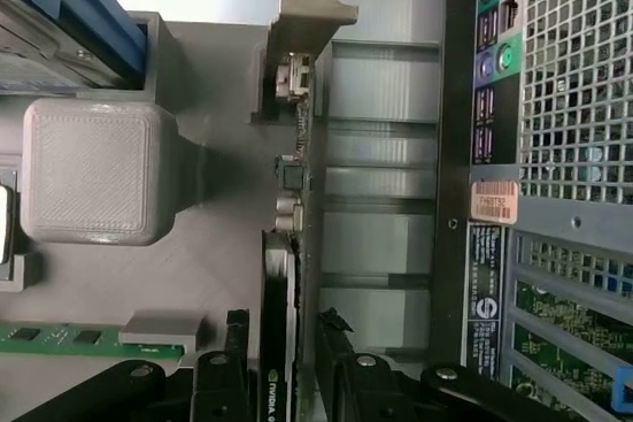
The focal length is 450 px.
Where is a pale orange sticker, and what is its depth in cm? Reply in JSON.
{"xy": [494, 201], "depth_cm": 19.7}
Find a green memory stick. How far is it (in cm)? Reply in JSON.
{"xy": [47, 336], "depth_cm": 21.5}
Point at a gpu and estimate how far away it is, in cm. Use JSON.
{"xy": [279, 284], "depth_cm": 15.4}
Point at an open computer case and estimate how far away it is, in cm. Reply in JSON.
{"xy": [574, 43], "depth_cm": 15.0}
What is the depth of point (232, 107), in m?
0.23
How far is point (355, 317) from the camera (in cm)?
23.6
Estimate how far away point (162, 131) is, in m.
0.09
